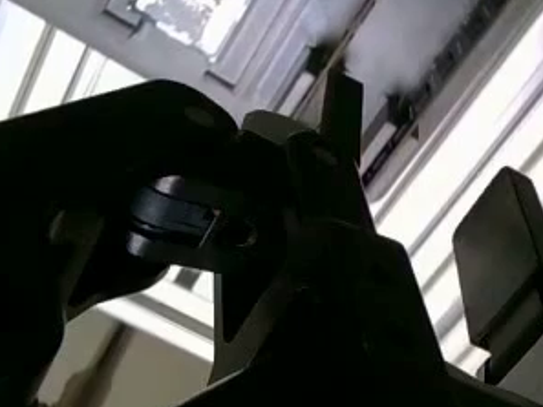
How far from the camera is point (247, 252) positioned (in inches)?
4.30

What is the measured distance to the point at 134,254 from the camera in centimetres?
10.0

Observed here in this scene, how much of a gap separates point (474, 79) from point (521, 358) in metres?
0.184

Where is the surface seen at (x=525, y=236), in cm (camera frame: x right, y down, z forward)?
(4.5, 0.6, 12.5)

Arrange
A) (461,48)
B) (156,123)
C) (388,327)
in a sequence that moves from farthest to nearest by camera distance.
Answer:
(461,48) > (156,123) > (388,327)

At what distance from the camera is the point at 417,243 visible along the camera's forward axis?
32.4 centimetres

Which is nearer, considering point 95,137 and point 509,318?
point 95,137

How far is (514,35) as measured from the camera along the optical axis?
26.8 centimetres

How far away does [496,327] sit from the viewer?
12.4 centimetres

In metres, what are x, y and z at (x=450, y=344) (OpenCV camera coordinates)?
(0.088, 0.069, 0.348)

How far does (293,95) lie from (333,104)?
156mm

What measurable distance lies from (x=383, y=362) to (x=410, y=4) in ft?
0.696

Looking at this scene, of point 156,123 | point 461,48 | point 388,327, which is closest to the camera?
point 388,327

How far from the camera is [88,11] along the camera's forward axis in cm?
28.1

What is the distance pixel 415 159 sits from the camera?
0.985ft

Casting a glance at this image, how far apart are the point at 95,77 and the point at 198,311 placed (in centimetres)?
12.4

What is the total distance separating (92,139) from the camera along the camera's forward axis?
0.322 ft

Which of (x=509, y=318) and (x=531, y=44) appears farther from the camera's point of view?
(x=531, y=44)

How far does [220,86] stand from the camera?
0.934ft

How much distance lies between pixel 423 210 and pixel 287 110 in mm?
77

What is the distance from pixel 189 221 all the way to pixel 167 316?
27.6 centimetres

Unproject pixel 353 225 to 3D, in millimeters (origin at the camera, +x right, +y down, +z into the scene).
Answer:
(12, 3, 100)

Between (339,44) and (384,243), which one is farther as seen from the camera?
(339,44)
